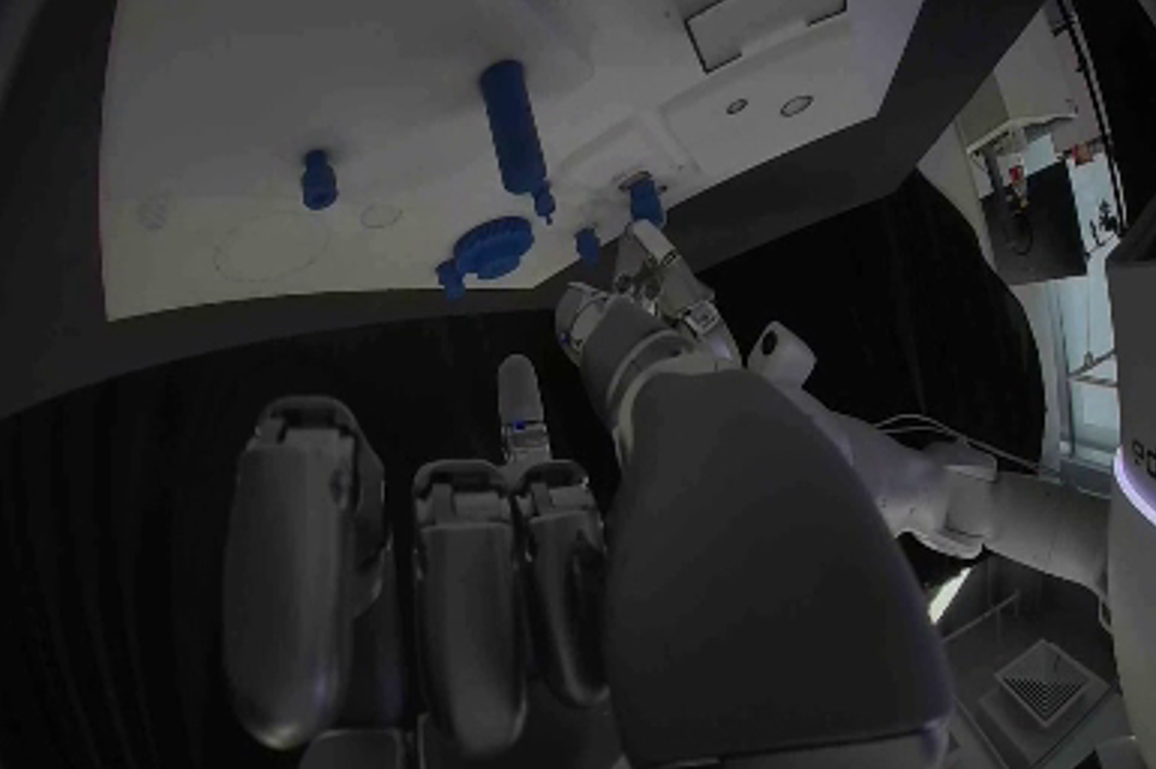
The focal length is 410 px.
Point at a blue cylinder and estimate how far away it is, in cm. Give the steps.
Pixel: (505, 94)
Opposite edges: (499, 65), (529, 197)
Size in the image = √((529 − 499)² + (197 − 65)²) = 135 px
True size ≈ 4.4 cm
Distance from the camera = focal length × true size ÷ size in the image = 410 × 4.4 ÷ 135 = 13.4 cm
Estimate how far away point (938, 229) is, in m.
1.20
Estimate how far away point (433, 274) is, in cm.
30.6
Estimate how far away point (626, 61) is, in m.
0.17
